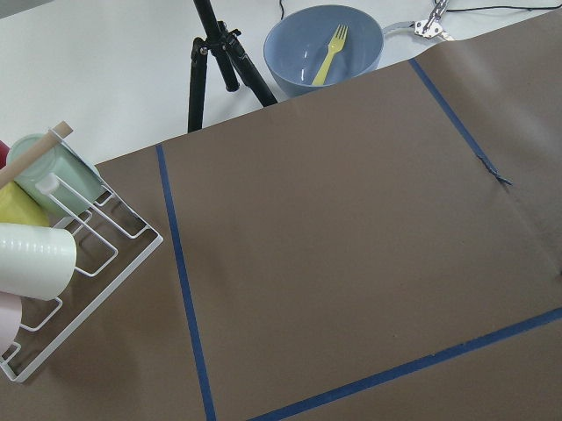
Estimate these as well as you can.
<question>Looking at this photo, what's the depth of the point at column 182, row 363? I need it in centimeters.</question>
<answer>44.5 cm</answer>
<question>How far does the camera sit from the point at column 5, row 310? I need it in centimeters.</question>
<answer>39.1 cm</answer>
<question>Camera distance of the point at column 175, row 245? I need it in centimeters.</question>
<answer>51.6 cm</answer>
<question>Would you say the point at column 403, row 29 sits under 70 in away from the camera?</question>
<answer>yes</answer>
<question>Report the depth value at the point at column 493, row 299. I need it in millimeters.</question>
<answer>431 mm</answer>
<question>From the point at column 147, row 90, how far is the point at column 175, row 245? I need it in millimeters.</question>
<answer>429 mm</answer>
